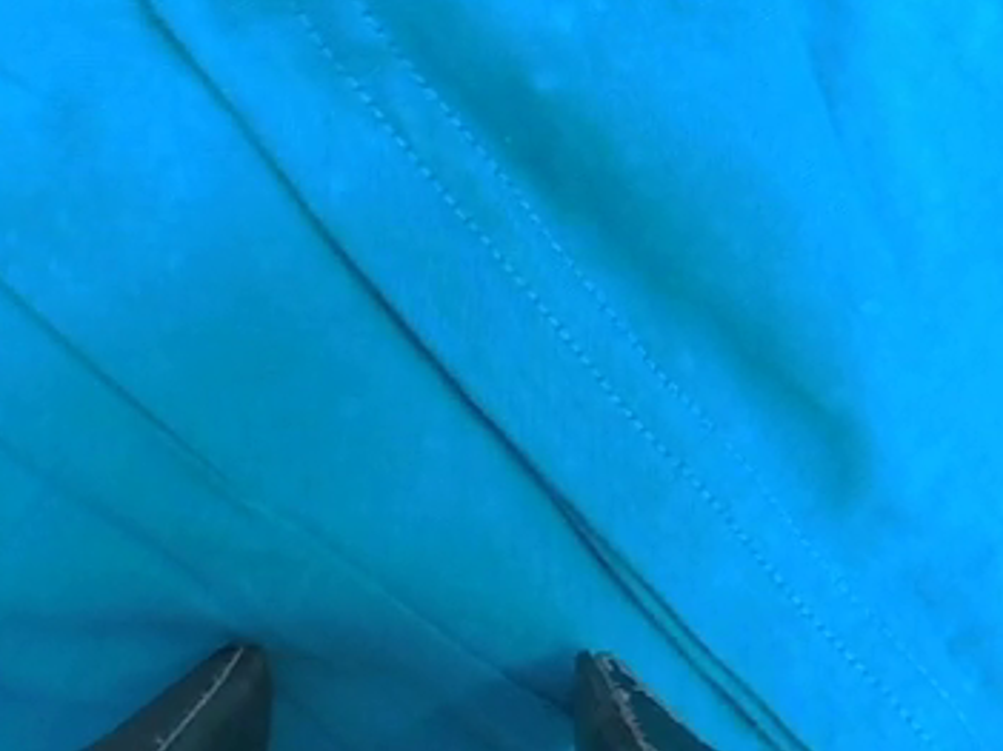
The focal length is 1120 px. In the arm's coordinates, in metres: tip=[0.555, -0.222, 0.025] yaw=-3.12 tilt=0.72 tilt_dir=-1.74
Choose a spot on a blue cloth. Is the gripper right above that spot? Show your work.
Blue cloth: at (418, 241)
Going straight down, the gripper lands at: (411, 657)
Offset right in the picture ≈ 0.001 m
Offset up in the picture ≈ 0.056 m
Picture right, in the arm's axes = (cos(yaw), sin(yaw)) = (cos(-3.12), sin(-3.12)) = (-1.000, -0.022)
Picture up, in the arm's axes = (-sin(yaw), cos(yaw)) = (0.022, -1.000)
Move = offset right * picture right + offset up * picture up = 0.001 * (-1.000, -0.022) + 0.056 * (0.022, -1.000) = (0.000, -0.056) m
Target = tip + move = (0.555, -0.222) + (0.000, -0.056) = (0.555, -0.278) m
Distance to move = sqrt(0.000^2 + (-0.056)^2) = 0.056 m
Lined up (within 0.02 m)? 0.056 >= 0.02, so no
